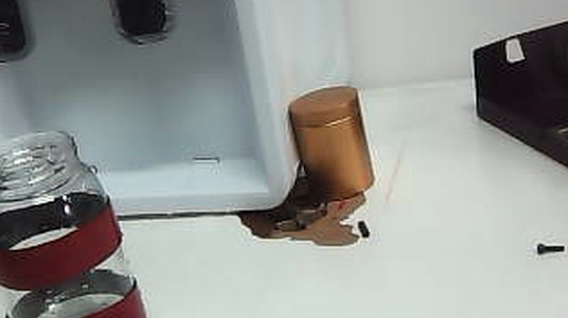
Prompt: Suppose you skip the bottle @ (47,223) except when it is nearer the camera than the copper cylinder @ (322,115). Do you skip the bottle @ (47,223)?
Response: no

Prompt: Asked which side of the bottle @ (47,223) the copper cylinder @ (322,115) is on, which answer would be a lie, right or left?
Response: left

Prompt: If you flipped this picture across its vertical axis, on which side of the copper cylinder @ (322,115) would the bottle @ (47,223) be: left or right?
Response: right

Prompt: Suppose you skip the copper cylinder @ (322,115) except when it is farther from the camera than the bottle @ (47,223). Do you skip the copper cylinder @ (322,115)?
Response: no

